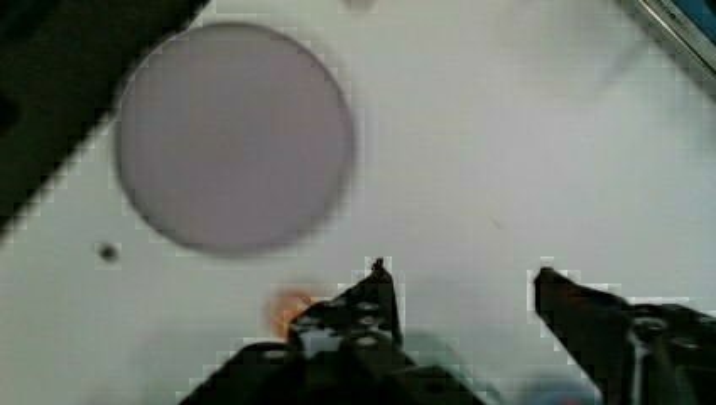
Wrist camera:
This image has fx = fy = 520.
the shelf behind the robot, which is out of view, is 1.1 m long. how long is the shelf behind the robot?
the shelf is 1.1 m long.
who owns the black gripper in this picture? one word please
unknown
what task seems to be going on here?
maybe tabletop pick and place
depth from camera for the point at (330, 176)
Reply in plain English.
Close to 545 mm.
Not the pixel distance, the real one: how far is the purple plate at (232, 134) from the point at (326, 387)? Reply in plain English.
Just about 443 mm.
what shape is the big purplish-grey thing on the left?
it's round, like a flat disc.
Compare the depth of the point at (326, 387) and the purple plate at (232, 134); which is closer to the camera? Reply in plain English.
The point at (326, 387) is closer.
